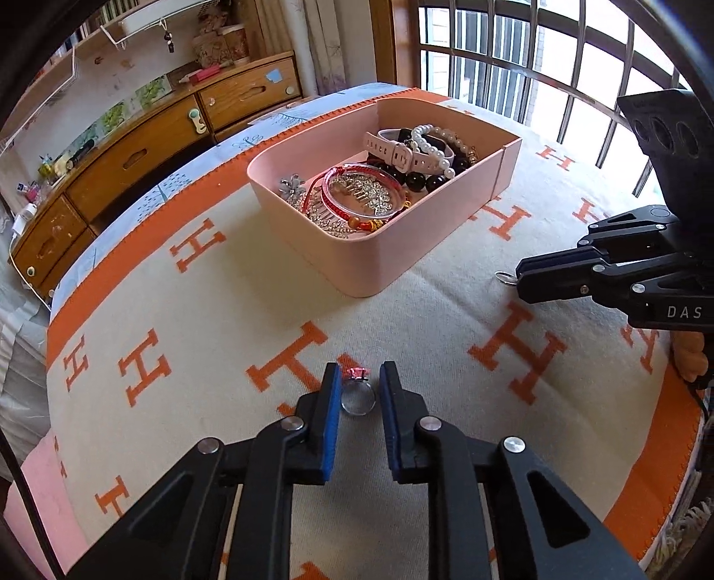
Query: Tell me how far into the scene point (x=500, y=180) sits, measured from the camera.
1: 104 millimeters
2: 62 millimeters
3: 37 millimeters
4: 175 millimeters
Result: 4
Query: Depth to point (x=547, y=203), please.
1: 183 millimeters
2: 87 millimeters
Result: 1
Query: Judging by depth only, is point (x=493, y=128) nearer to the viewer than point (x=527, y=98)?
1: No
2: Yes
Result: 2
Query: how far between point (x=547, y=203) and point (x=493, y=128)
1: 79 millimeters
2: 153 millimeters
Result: 1
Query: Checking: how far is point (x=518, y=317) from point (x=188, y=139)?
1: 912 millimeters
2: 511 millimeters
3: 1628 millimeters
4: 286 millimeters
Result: 1
